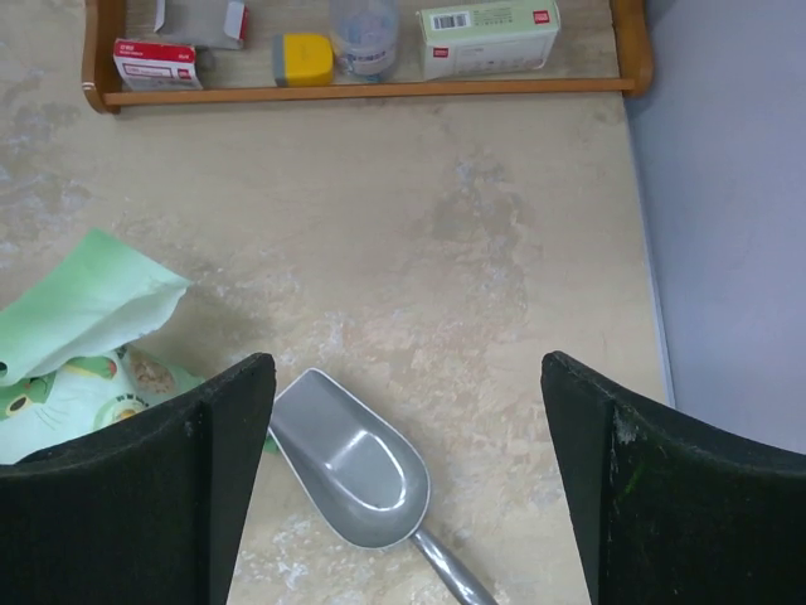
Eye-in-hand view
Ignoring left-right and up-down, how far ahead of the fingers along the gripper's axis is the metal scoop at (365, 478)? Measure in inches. About 2.3 inches, forward only.
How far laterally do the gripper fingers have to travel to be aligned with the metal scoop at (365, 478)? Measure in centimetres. For the metal scoop at (365, 478): 3.5 centimetres left.
